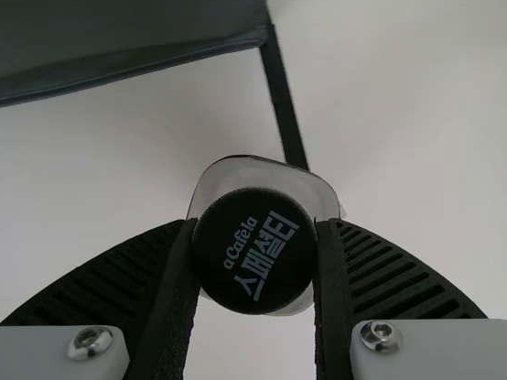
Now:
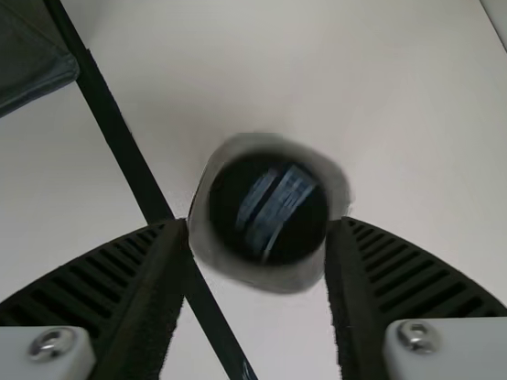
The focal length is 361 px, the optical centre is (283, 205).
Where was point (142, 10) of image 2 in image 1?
[324, 4]
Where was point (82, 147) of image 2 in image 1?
[251, 102]
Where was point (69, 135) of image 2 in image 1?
[242, 89]
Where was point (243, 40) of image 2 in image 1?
[400, 50]
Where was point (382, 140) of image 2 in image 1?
[492, 160]
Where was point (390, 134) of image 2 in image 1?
[499, 156]
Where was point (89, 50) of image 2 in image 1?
[273, 26]
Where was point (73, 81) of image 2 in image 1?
[256, 47]
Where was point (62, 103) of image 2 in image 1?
[243, 62]
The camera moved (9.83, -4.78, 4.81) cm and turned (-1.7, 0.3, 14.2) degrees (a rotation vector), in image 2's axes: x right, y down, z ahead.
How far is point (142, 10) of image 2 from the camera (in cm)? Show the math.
Same point in image 1: (324, 4)
Lens distortion: small
With the camera's turn undone = (324, 4) rotated by (1.7, -0.3, -14.2) degrees = (270, -14)
Parallax in x = 270 − 142 = 128 px
Pixels from centre = 270 − 283 = -13 px
Depth = (focal length × move right − pixels from centre × move ahead) / parallax = (361 × 9.83 − (-13) × 4.81) / 128 = (3548.63 − (-62.53)) / 128 = 3611.16 / 128 = 28.2 cm
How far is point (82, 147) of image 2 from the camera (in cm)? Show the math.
Same point in image 1: (251, 102)
Lens distortion: small
With the camera's turn undone = (251, 102) rotated by (1.7, -0.3, -14.2) degrees = (223, 102)
Parallax in x = 223 − 82 = 141 px
Pixels from centre = 223 − 283 = -60 px
Depth = (focal length × move right − pixels from centre × move ahead) / parallax = (361 × 9.83 − (-60) × 4.81) / 141 = (3548.63 − (-288.6)) / 141 = 3837.23 / 141 = 27.2 cm
